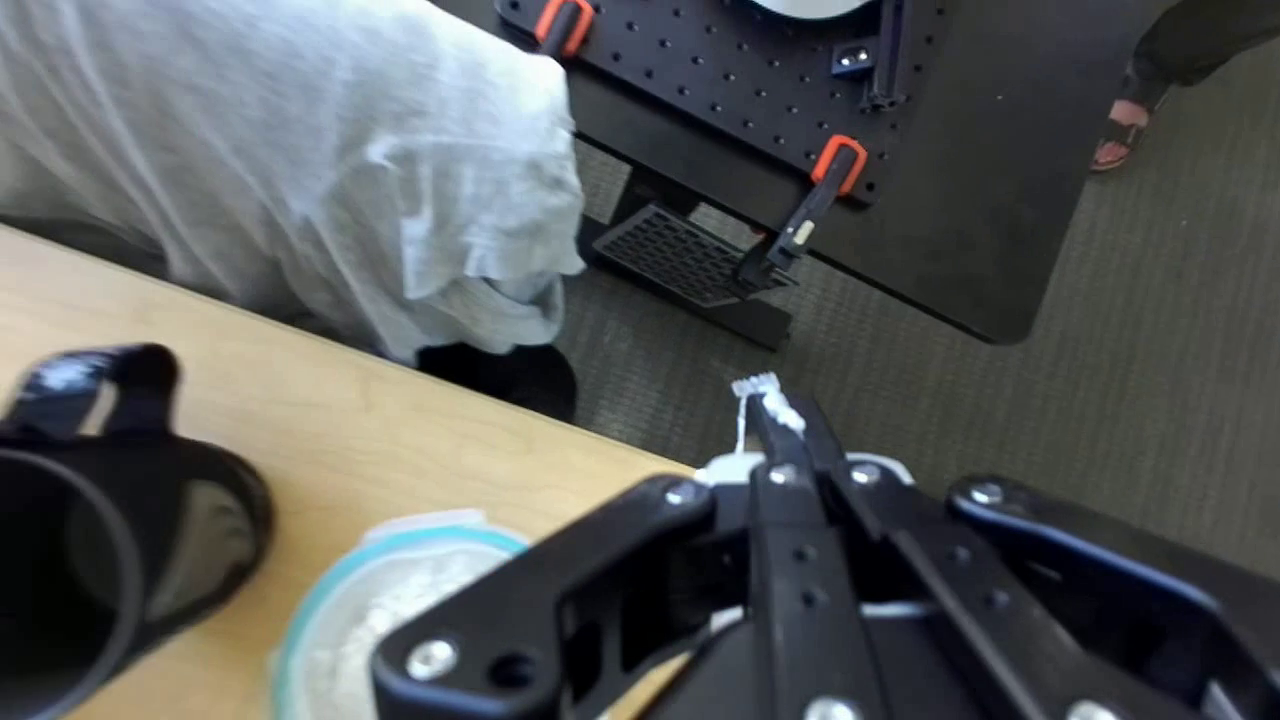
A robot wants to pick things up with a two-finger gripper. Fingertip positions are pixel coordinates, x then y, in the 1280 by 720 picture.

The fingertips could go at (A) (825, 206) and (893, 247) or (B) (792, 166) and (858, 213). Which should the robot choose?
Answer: B

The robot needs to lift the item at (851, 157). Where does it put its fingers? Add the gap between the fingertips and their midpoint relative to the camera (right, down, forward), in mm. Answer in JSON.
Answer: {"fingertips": [[777, 201], [826, 244]], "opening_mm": 45, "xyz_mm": [109, -97, 511]}

